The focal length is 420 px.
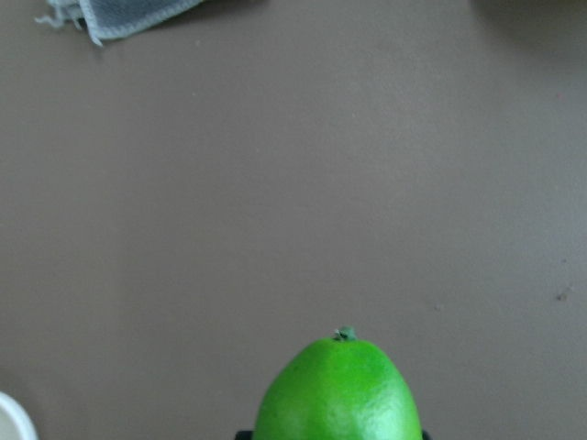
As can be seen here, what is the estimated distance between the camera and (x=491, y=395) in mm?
184

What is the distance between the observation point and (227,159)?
0.220 meters

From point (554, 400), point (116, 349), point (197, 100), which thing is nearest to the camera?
point (554, 400)

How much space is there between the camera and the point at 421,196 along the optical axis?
8.13 inches

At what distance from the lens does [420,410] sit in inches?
7.30

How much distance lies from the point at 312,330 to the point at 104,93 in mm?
170

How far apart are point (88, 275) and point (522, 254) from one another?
8.25 inches

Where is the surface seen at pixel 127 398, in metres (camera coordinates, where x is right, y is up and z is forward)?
(-0.078, -0.084, 0.197)

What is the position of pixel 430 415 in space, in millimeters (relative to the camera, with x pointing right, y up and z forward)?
(59, -86, 185)

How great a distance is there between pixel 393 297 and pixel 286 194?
72 millimetres

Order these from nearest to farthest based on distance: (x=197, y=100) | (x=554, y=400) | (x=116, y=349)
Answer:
1. (x=554, y=400)
2. (x=116, y=349)
3. (x=197, y=100)

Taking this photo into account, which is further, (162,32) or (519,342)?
(162,32)

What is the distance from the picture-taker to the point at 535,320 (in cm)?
19.0

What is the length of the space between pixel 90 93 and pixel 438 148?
0.190m

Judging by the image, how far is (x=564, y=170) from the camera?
0.668 ft

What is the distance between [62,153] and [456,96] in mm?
210

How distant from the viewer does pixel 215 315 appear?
20.2 cm

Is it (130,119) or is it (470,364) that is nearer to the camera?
(470,364)

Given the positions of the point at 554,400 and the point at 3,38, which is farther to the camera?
the point at 3,38

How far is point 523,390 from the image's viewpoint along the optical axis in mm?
184

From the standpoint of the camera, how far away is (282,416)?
119 millimetres

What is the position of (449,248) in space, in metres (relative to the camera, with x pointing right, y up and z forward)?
(0.073, -0.014, 0.200)
